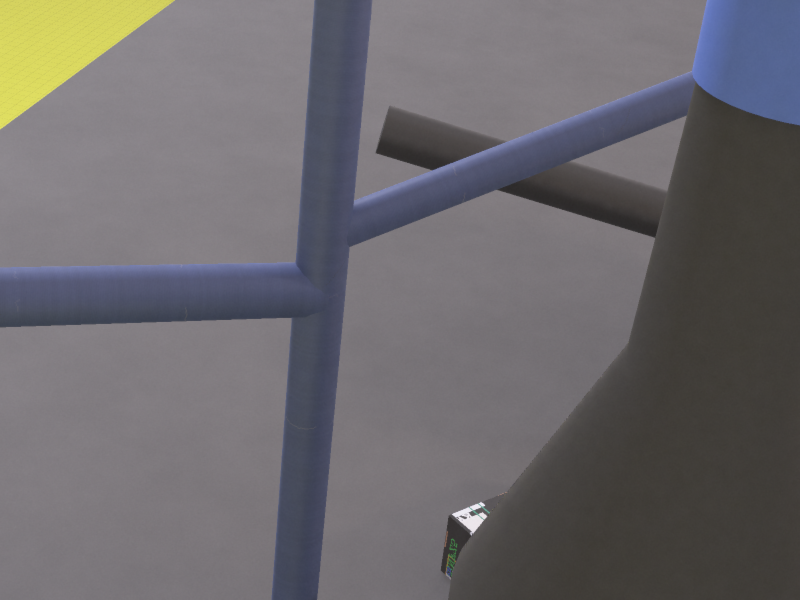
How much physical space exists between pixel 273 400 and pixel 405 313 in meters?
0.106

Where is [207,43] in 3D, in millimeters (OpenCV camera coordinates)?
(-140, -187, 1021)

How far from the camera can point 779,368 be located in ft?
0.662

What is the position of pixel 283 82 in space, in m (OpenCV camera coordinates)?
(-0.081, -0.150, 0.968)

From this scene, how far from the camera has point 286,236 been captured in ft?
2.512

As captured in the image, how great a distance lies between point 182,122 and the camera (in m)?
0.889

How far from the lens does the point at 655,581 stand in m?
0.210

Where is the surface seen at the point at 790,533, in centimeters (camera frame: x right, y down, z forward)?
(5.8, 3.5, 21.0)

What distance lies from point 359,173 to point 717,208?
660 millimetres

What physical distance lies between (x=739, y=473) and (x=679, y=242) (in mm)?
36

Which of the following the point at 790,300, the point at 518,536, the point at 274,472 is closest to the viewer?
the point at 790,300

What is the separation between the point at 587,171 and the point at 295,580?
1.039ft

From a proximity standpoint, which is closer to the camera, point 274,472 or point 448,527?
point 448,527

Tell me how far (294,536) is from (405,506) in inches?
9.39

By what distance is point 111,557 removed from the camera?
52.3cm

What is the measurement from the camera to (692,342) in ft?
0.668

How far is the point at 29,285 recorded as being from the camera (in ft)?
0.906

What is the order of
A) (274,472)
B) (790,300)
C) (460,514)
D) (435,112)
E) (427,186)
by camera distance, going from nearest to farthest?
(790,300) < (427,186) < (460,514) < (274,472) < (435,112)

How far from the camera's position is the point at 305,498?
327mm

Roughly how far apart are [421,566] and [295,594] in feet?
0.658

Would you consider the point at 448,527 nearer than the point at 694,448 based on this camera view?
No

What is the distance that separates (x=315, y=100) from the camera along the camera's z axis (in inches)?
11.03

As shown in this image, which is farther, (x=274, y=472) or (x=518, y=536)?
(x=274, y=472)
